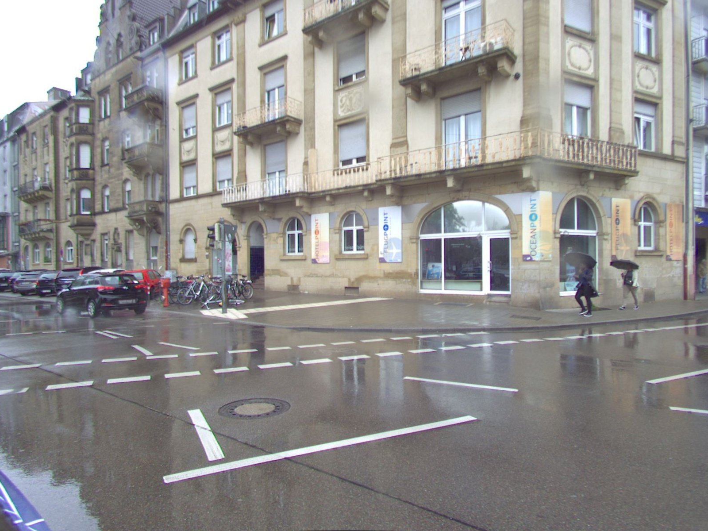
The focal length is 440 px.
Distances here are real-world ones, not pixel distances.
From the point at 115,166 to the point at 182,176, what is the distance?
9201mm

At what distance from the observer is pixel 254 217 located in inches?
908

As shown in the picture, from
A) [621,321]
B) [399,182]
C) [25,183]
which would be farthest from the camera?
[25,183]

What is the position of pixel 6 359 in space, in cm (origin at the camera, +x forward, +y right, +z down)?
(752, -598, 157)

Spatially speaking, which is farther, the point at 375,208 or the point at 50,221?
the point at 50,221

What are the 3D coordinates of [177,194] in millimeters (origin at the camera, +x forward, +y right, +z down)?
(27890, -11246, -4352)

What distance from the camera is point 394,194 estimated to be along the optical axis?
17.1m

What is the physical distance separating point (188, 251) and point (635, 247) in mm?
23361

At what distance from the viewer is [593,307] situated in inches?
537

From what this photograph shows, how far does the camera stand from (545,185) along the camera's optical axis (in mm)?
14395

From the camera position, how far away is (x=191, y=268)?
26744 mm

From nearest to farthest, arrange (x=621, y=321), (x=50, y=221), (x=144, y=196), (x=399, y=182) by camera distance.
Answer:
1. (x=621, y=321)
2. (x=399, y=182)
3. (x=144, y=196)
4. (x=50, y=221)

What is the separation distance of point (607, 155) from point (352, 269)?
1032 cm

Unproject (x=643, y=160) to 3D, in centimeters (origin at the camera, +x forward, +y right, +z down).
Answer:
(1691, 1100, -389)

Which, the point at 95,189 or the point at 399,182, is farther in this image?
the point at 95,189

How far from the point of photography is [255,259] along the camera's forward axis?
78.6ft

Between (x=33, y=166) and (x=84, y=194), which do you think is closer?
(x=84, y=194)

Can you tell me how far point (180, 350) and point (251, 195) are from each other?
36.5 feet

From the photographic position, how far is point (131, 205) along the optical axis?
29.4 m

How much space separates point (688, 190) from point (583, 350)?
8805 millimetres

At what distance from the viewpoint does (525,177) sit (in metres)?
14.2

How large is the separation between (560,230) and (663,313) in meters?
4.13

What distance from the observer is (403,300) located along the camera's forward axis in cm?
1728
